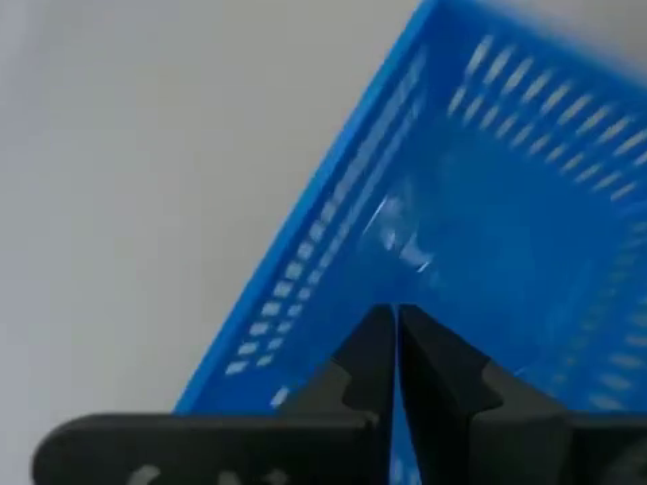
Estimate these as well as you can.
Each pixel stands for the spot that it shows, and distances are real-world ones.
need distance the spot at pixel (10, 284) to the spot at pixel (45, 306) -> 0.7 inches
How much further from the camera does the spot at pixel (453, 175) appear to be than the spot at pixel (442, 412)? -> 4.3 inches
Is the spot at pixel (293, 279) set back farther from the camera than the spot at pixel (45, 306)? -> no
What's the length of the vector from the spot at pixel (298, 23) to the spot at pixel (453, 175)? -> 3.8 inches
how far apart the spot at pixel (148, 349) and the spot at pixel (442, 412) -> 6.1 inches
